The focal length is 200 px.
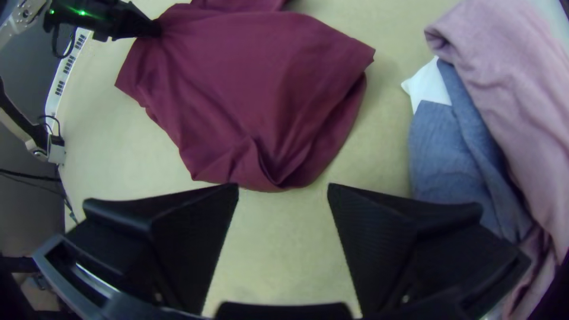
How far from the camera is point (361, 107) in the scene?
0.185 meters

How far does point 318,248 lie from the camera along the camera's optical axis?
170 millimetres

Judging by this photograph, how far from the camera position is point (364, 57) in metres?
0.156

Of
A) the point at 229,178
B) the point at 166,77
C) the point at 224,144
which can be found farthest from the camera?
the point at 166,77

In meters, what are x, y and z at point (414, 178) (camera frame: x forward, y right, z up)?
(0.151, 0.114, -0.037)

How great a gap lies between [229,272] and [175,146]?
16.0 centimetres

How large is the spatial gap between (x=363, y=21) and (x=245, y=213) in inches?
9.87

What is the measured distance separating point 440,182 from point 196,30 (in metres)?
0.294

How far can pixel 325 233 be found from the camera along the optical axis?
6.76 inches

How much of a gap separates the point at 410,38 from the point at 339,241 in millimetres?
236

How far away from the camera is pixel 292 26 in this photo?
158 millimetres

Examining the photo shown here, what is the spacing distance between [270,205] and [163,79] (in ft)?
0.618

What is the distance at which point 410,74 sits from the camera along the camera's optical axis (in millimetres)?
180

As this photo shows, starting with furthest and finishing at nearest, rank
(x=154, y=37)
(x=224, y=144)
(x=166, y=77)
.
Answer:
(x=154, y=37)
(x=166, y=77)
(x=224, y=144)

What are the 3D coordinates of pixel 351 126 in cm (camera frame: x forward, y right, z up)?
(18.1, 6.1, 0.9)

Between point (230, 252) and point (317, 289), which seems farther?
point (230, 252)

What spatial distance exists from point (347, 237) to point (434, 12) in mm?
298

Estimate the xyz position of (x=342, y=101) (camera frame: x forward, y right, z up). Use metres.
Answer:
(0.180, 0.053, 0.031)

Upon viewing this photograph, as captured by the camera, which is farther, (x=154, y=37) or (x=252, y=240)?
(x=154, y=37)

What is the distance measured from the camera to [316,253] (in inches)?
6.66

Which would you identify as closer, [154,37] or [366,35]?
[366,35]

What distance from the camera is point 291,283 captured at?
0.549 ft

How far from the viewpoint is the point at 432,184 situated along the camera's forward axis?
13.0cm
